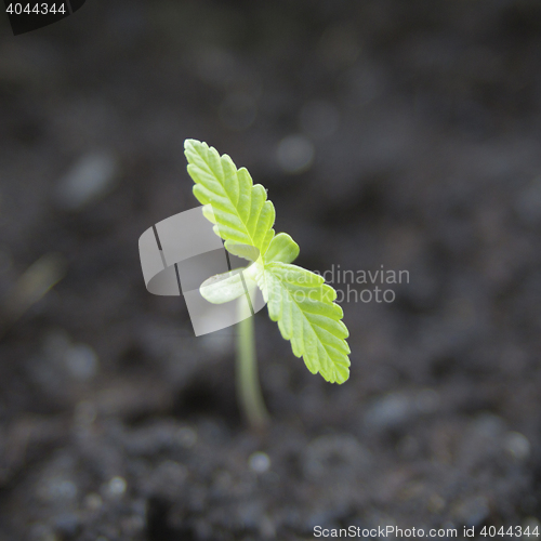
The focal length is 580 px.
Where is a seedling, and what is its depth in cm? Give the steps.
Location: (264, 274)
Opposite edges: (206, 144), (331, 382)
Size in the image = sqrt((331 - 206)^2 + (382 - 144)^2) = 269 px
Physical size ≈ 3.5 cm
Distance from the camera = focal length * physical size / size in the image = 580 * 3.5 / 269 = 7.5 cm
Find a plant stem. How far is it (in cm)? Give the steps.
Location: (249, 371)
Opposite edges: (241, 297), (254, 427)
Size in the image = sqrt((254 - 241)^2 + (427 - 297)^2) = 131 px
Physical size ≈ 2.3 cm
Distance from the camera = focal length * physical size / size in the image = 580 * 2.3 / 131 = 10.2 cm
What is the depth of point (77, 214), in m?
0.130
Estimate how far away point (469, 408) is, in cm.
11.0
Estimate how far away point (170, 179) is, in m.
0.139
